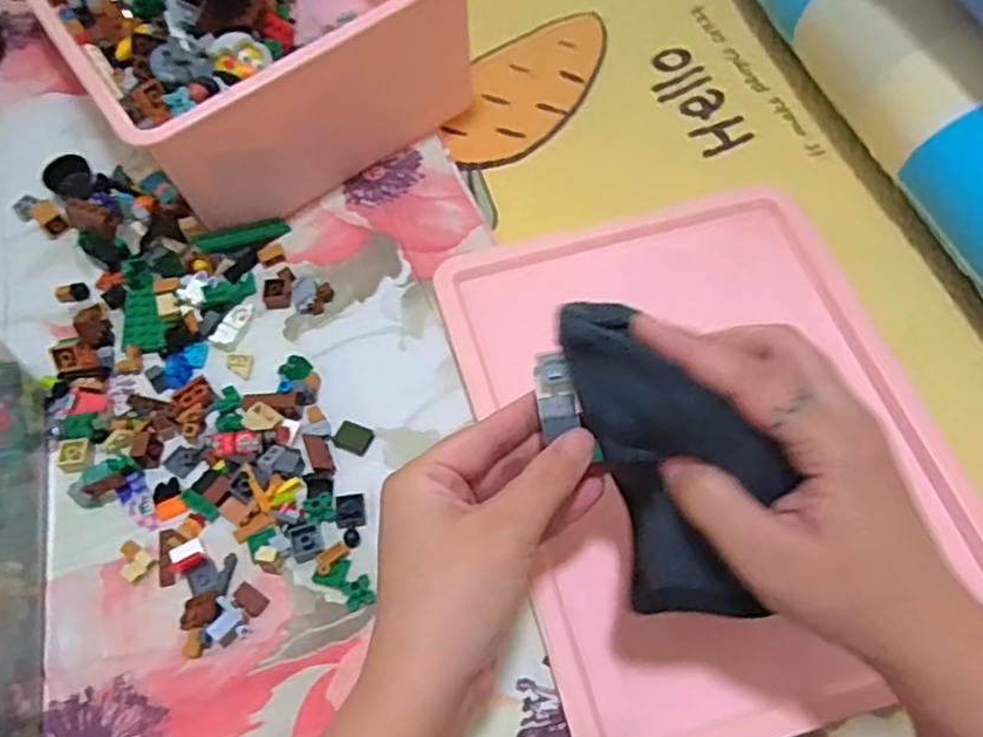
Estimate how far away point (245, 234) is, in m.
0.464
